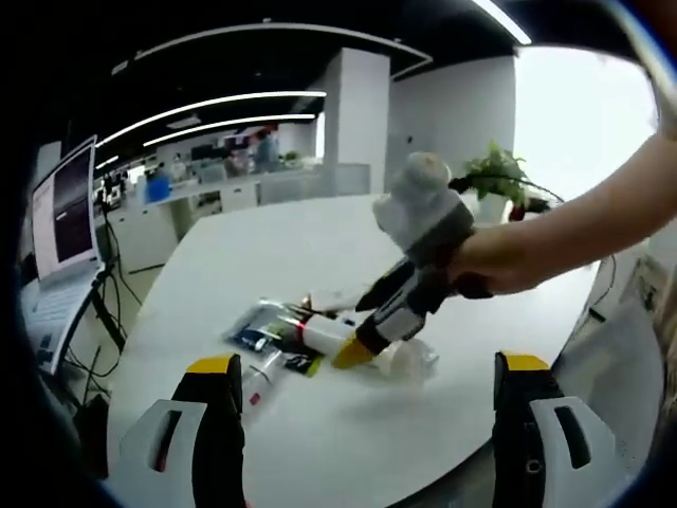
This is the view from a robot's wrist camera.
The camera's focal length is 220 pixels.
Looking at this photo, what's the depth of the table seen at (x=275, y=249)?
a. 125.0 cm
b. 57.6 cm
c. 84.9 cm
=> b
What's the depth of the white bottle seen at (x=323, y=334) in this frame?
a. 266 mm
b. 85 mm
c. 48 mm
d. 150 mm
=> a
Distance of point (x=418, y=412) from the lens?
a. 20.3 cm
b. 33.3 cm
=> a
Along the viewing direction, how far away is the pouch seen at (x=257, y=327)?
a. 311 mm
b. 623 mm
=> a
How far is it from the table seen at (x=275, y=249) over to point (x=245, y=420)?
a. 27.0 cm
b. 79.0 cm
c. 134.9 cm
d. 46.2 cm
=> d
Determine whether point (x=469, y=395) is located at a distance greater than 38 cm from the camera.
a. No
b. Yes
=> a
